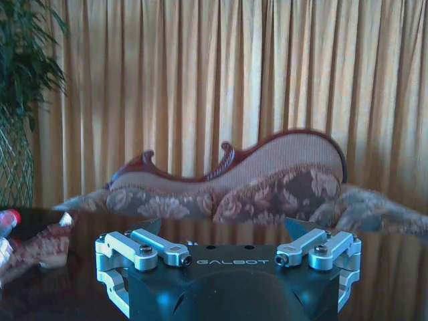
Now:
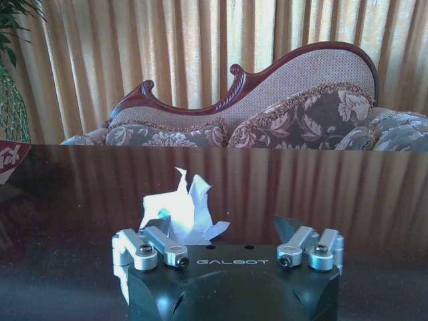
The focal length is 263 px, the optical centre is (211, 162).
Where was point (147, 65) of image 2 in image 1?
[148, 136]
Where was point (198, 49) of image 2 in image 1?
[194, 126]
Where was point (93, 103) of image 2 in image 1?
[95, 165]
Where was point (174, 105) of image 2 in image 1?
[169, 173]
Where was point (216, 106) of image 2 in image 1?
[207, 176]
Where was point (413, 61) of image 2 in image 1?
[376, 146]
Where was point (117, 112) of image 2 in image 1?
[118, 176]
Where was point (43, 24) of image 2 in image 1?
[63, 97]
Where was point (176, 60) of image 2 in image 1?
[174, 133]
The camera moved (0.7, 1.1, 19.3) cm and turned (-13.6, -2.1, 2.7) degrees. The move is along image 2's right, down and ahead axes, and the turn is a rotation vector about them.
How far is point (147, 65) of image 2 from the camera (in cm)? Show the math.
Same point in image 1: (148, 136)
Lens distortion: small
With the camera's turn undone = (148, 136) rotated by (13.6, 2.1, -2.7) degrees = (152, 74)
Disparity in y = 74 - 65 = 9 px, too small to triangulate
Depth ≈ 215.0 cm
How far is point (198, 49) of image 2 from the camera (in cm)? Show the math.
Same point in image 1: (194, 126)
Lens distortion: small
With the camera's turn undone = (194, 126) rotated by (13.6, 2.1, -2.7) degrees = (200, 60)
Disparity in y = 60 - 49 = 11 px
Pixels from centre = 60 - 162 = -102 px
Depth = (focal length × move down - pixels from centre × move ahead) / disparity = (263 × 1.1 - (-102) × 19.3) / 11 = (289.3 - (-1968.6)) / 11 = 2257.9 / 11 = 205.3 cm
